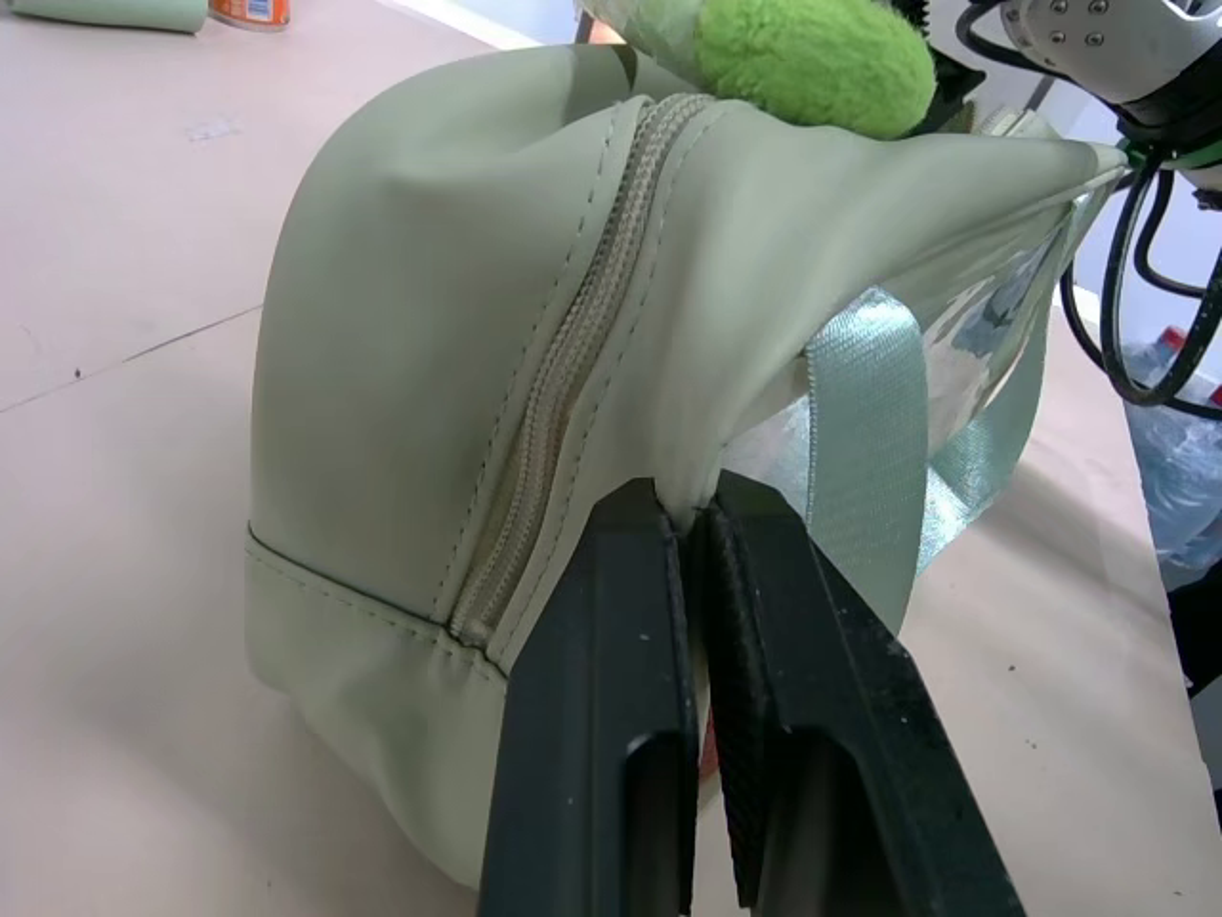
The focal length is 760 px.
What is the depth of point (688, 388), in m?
0.10
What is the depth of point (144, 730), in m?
0.16
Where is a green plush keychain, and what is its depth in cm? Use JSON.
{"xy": [846, 65], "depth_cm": 11.8}
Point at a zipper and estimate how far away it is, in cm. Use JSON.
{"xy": [520, 505], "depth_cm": 11.3}
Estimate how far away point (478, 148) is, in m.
0.12
